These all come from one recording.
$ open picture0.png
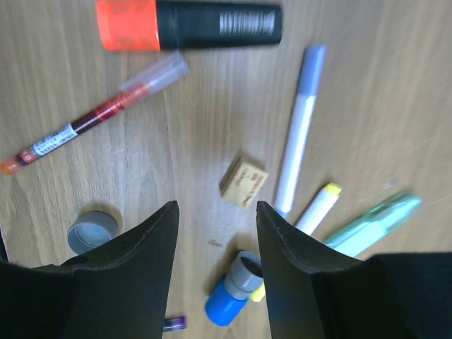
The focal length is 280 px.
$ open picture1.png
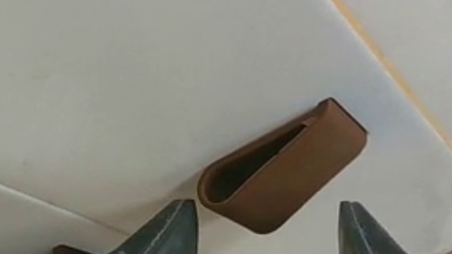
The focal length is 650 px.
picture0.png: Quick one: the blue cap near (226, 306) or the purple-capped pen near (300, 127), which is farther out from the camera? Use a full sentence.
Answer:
Between the purple-capped pen near (300, 127) and the blue cap near (226, 306), the object deeper in the scene is the blue cap.
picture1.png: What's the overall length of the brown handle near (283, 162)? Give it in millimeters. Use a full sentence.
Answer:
The length of the brown handle near (283, 162) is about 35 millimeters.
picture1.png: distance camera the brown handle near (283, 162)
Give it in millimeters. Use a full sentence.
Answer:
The depth of the brown handle near (283, 162) is 137 millimeters.
